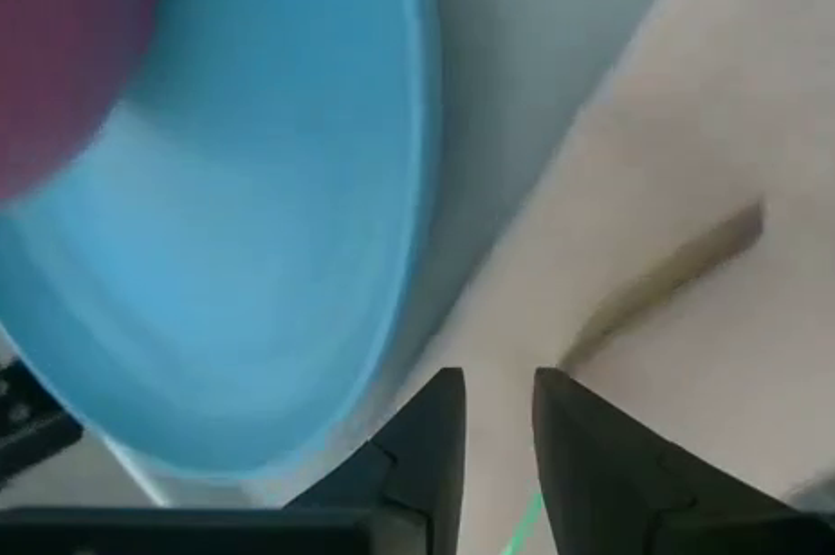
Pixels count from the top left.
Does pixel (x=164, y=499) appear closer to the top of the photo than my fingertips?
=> No
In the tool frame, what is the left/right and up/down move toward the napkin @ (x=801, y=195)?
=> 52 millimeters to the right and 35 millimeters up
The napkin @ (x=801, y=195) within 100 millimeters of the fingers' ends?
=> Yes
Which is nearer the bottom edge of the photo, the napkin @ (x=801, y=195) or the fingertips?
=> The fingertips
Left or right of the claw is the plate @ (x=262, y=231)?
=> Left
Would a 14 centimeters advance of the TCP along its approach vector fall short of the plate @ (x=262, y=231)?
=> No
